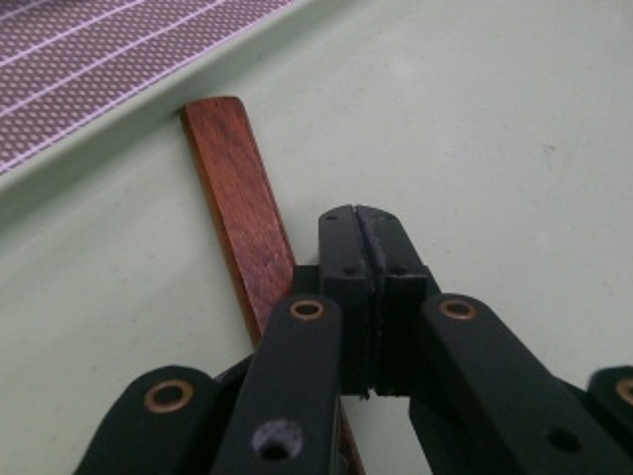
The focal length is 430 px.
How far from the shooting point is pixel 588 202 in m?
0.15

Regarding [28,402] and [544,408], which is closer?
[544,408]

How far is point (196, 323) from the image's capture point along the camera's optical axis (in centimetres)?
9.8

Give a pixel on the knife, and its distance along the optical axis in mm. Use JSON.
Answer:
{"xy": [240, 212], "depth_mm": 105}

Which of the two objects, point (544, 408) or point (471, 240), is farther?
point (471, 240)

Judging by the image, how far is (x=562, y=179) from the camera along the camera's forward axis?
15.1cm

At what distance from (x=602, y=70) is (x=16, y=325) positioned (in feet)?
0.74

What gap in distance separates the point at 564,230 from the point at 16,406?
15.7 cm

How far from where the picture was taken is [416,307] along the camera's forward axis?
0.256 ft

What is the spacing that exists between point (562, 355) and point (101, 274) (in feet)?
0.41

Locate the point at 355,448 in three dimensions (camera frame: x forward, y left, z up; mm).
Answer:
(97, -9, -48)

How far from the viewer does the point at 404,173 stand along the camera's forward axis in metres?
0.13

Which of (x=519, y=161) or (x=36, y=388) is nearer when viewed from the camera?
(x=36, y=388)

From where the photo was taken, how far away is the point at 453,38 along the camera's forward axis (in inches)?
6.36

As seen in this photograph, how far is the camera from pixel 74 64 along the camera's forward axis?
116 millimetres

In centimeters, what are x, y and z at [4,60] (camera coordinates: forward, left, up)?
(11.1, 8.2, 4.7)

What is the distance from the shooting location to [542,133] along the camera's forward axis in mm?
157

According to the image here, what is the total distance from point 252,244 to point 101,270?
3.4cm
